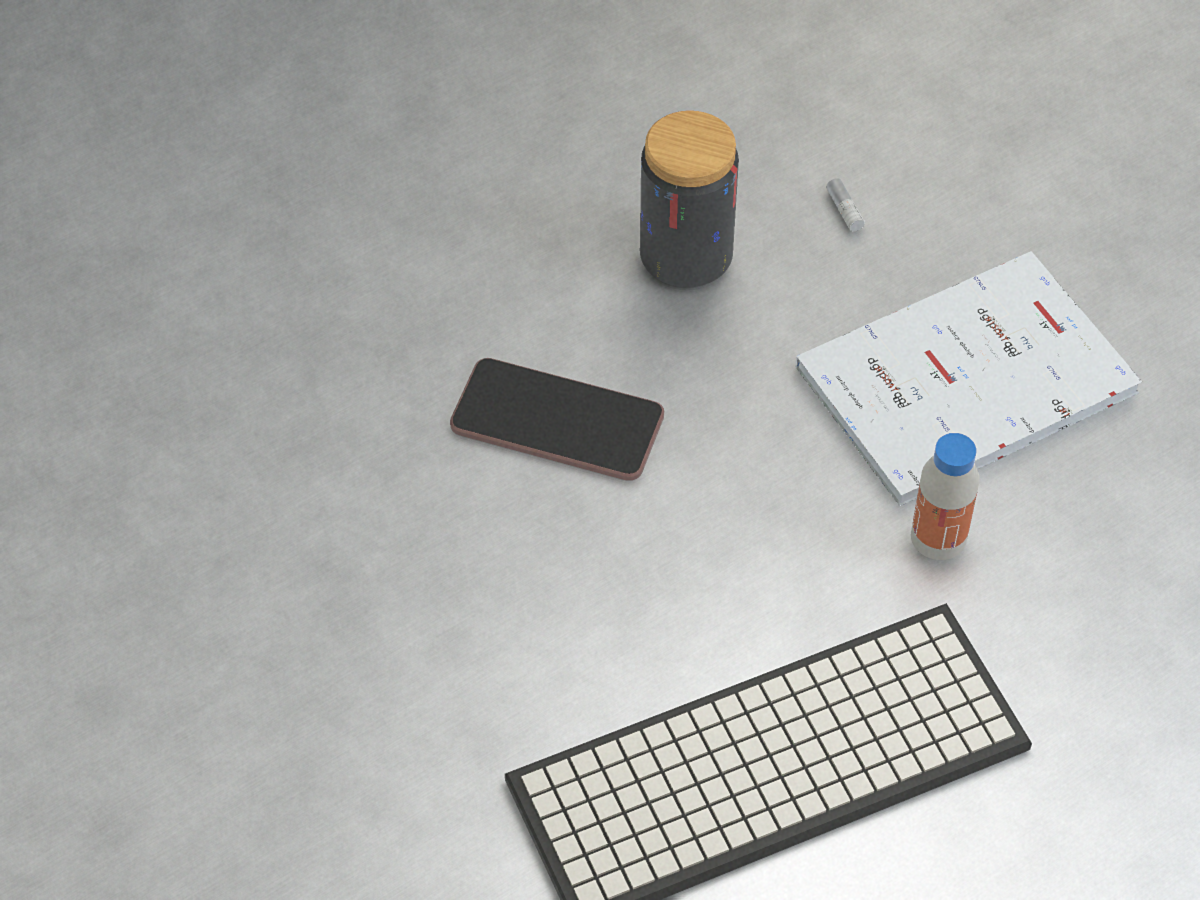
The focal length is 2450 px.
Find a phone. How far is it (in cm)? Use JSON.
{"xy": [557, 418], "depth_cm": 194.0}
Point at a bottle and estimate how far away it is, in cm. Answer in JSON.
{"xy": [946, 498], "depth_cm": 180.5}
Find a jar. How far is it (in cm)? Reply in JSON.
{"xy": [688, 198], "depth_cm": 193.1}
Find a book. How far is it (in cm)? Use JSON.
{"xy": [967, 372], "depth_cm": 195.6}
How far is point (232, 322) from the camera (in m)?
2.01
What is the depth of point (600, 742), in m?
1.76
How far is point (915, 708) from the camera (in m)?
1.78
